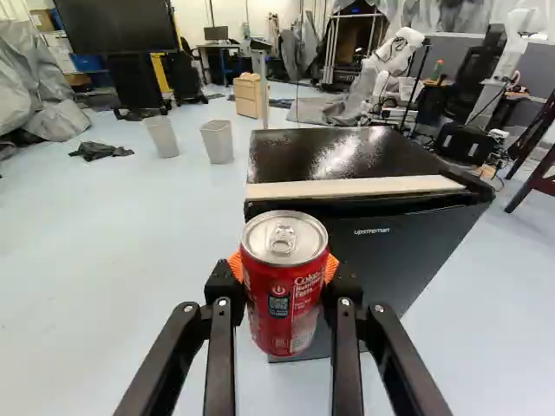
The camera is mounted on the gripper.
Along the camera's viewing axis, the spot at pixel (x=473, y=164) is 139 centimeters out.
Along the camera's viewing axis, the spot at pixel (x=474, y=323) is 98 centimeters out.
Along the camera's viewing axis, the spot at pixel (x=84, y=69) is 367 centimeters out.
